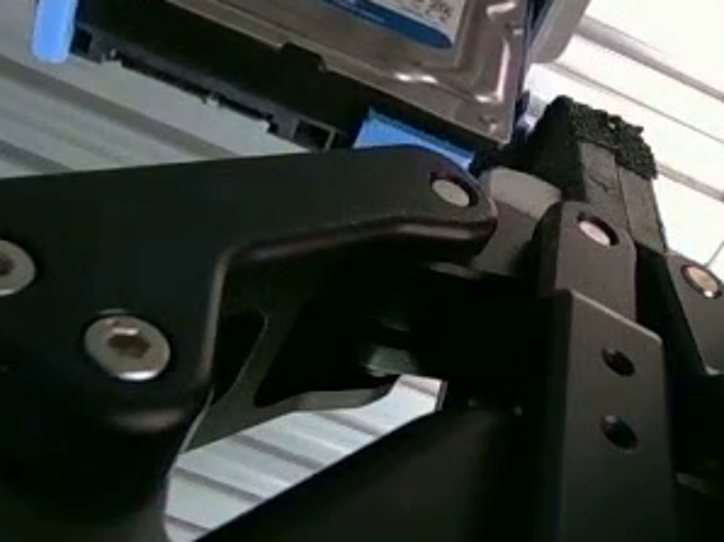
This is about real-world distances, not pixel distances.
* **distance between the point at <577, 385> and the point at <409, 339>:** 0.03 m.
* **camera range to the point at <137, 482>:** 0.07 m.
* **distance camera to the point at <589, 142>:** 0.15 m.
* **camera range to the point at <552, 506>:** 0.07 m.
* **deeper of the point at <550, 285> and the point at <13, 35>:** The point at <13, 35>.
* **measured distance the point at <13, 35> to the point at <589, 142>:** 0.32 m.
